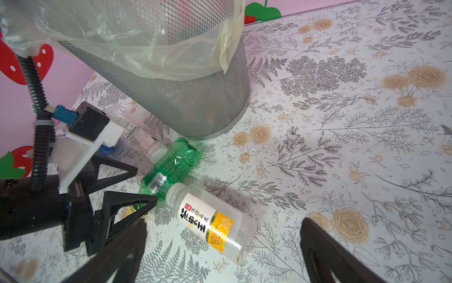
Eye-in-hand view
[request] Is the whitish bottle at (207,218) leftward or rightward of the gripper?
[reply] For the whitish bottle at (207,218), it's left.
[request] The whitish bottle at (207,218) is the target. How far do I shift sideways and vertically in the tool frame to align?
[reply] Move 2.0 cm left and 10.7 cm down.
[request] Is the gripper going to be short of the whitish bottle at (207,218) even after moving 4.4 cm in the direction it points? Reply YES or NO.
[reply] YES.
